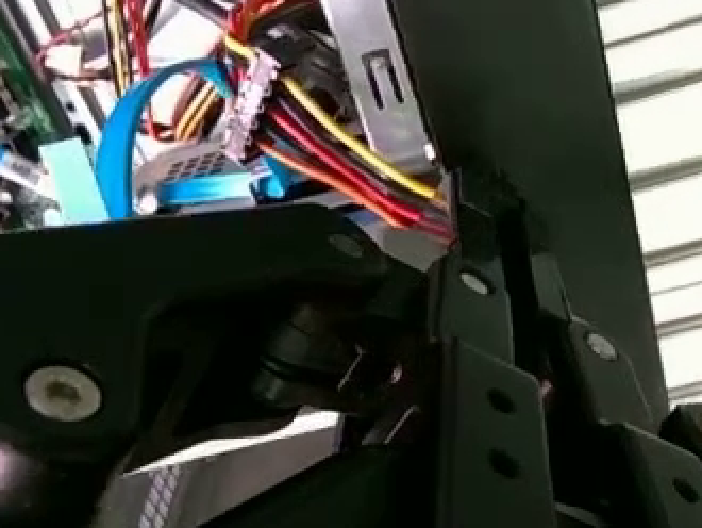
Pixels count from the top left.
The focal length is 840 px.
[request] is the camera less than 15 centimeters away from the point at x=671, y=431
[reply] Yes
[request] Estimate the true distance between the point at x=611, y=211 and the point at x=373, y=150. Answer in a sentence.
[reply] Between the point at x=611, y=211 and the point at x=373, y=150, the distance is 5.1 centimeters.
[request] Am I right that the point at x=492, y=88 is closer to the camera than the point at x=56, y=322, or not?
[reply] No
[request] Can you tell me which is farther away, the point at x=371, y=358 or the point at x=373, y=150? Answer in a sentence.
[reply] Out of the point at x=371, y=358 and the point at x=373, y=150, the one further from the camera is the point at x=373, y=150.
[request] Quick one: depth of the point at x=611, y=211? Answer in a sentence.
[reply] The distance between the lens and the point at x=611, y=211 is 17.0 centimeters.
